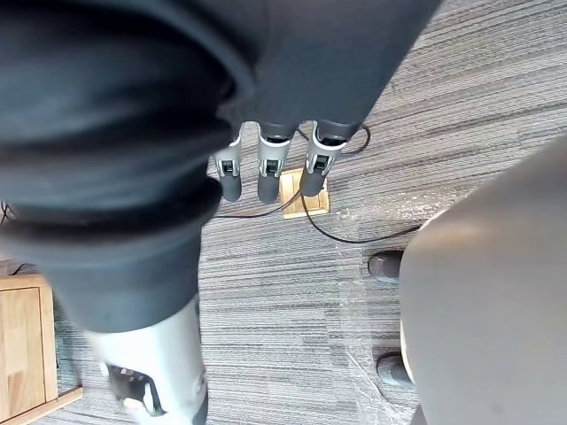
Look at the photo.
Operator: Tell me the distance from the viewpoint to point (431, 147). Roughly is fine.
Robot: 54 centimetres
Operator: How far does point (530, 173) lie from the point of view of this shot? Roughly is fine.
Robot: 8 centimetres
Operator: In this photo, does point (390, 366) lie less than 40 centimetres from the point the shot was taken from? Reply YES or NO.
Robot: NO
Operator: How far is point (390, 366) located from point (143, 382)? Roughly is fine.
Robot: 58 centimetres
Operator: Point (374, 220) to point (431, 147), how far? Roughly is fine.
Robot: 18 centimetres
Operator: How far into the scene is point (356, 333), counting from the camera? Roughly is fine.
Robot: 57 centimetres
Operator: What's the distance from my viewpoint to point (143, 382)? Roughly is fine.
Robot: 7 centimetres
